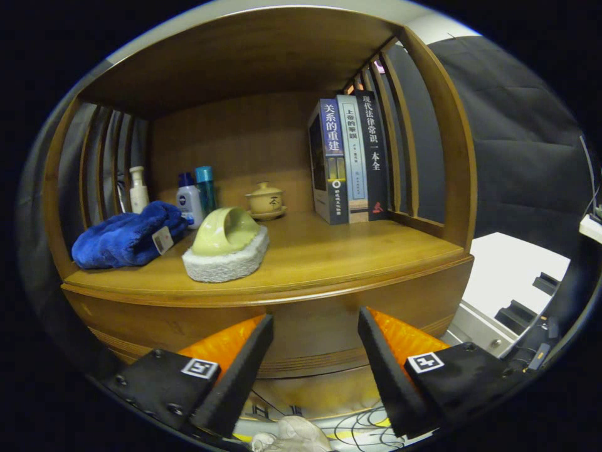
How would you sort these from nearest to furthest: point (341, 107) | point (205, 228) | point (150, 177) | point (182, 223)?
point (205, 228) → point (341, 107) → point (182, 223) → point (150, 177)

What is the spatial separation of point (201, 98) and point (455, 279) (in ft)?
2.154

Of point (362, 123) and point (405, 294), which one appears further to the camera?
point (362, 123)

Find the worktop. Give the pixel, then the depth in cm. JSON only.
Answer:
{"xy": [343, 251], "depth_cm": 21.6}

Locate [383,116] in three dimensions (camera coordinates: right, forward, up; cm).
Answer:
(14.0, 29.1, 22.3)

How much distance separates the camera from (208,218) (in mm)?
200

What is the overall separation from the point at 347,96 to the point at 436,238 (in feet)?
0.982

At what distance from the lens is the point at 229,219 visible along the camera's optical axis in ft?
0.702

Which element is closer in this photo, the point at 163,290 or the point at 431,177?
the point at 163,290

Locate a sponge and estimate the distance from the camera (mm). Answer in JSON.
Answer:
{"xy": [226, 248], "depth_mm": 178}

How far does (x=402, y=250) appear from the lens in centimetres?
19.5

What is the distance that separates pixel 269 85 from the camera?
1.285 feet

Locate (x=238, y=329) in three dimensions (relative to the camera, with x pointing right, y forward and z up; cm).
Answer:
(-4.1, 11.2, -7.6)

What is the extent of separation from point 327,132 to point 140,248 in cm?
34.2

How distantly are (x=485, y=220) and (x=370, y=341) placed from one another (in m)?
1.116

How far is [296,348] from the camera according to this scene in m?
0.151

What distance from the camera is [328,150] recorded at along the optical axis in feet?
1.010

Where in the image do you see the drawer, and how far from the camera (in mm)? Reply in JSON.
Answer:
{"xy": [306, 326], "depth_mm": 147}

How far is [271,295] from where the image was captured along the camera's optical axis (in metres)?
0.148

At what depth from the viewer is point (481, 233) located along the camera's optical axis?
0.764 meters
